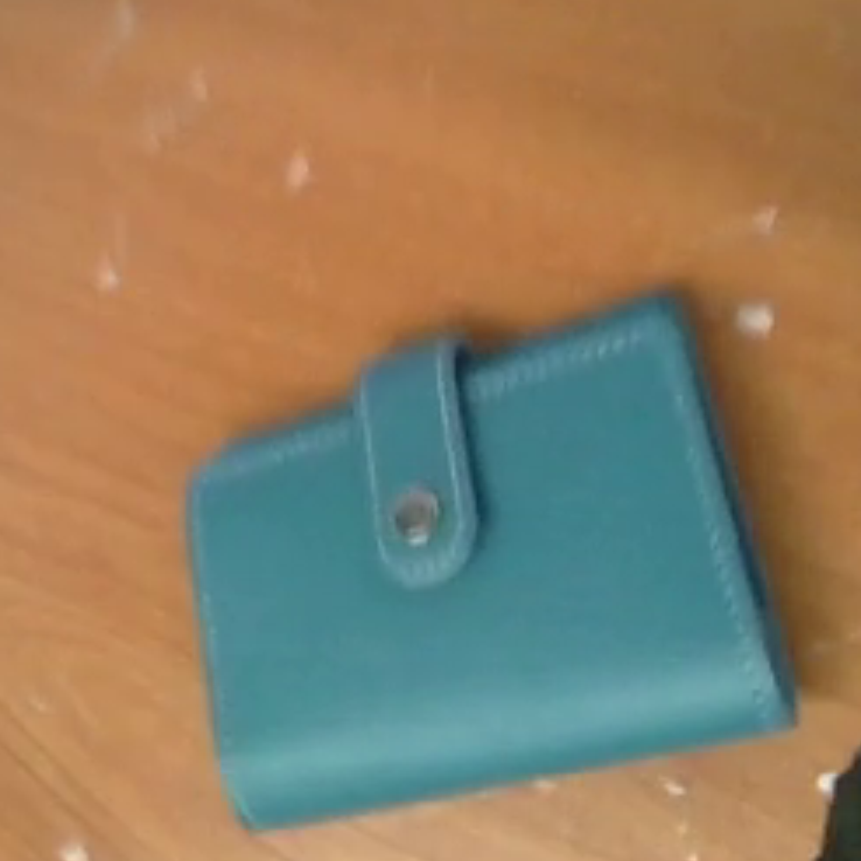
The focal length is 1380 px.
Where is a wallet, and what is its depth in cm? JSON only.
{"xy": [477, 579], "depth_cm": 23.8}
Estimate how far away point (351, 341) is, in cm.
28.2
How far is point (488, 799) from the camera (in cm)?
25.1
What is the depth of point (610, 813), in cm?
24.0
